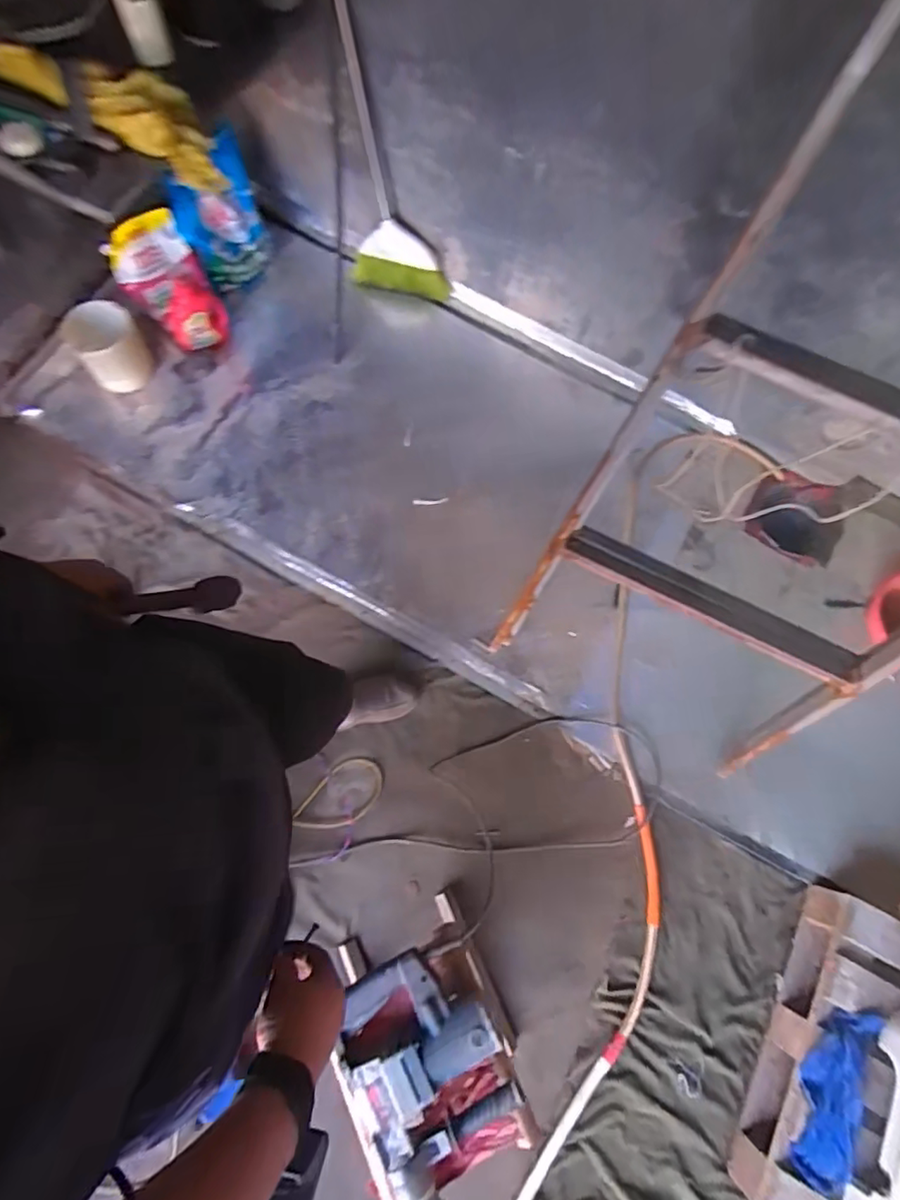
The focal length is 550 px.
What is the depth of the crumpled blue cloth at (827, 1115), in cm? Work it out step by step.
Edge pixels: (866, 1009), (826, 1199)
Physical size ≈ 34.6 cm
Size in pixels = sqrt((866 - 826)^2 + (1199 - 1009)^2) = 194 px
Distance = focal length * physical size / size in pixels = 550 * 34.6 / 194 = 98.1 cm
